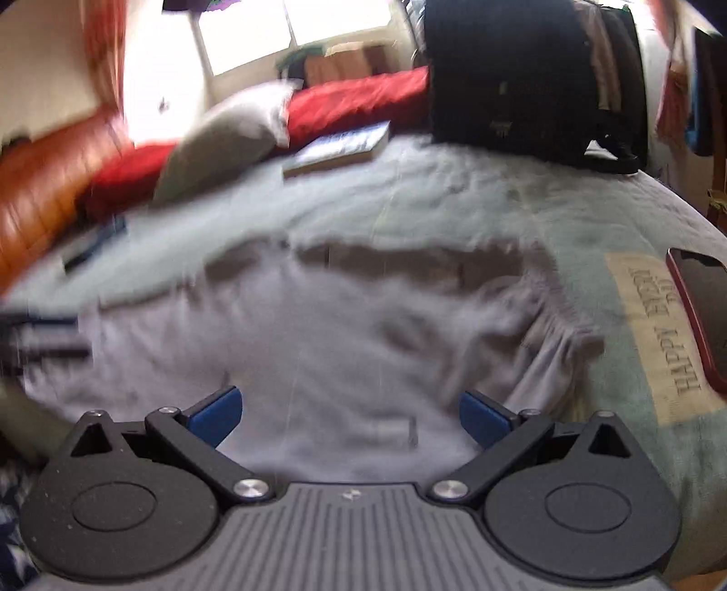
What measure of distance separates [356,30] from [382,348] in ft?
8.476

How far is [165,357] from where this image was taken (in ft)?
0.765

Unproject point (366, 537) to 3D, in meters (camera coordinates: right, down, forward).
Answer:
(0.002, 0.034, 0.043)

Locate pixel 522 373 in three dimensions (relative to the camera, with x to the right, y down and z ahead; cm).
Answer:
(8.6, 3.1, 15.3)

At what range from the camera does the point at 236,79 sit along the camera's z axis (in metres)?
2.112

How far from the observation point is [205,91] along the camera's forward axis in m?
2.143

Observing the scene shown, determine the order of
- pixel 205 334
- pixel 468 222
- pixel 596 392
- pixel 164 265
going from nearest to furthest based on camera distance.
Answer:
pixel 596 392 < pixel 205 334 < pixel 468 222 < pixel 164 265

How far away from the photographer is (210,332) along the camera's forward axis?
0.798 ft

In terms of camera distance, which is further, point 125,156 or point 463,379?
point 125,156

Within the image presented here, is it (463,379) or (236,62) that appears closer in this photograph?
(463,379)

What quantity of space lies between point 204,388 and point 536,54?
636 mm

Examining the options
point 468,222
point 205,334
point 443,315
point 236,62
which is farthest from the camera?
point 236,62

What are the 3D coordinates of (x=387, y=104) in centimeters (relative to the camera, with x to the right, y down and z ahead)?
(8.5, -50.8, 71.4)

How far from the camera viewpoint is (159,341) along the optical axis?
251 millimetres

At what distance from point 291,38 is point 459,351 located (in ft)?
8.996

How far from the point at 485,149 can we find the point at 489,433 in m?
0.558

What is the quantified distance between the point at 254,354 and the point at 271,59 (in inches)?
105.67

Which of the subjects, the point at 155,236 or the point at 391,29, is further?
the point at 391,29

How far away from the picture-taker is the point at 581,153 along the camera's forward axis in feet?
1.391

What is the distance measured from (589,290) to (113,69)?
2.160m

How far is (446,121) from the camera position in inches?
22.10

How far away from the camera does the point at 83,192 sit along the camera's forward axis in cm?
98.0

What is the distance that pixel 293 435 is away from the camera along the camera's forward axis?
0.549ft
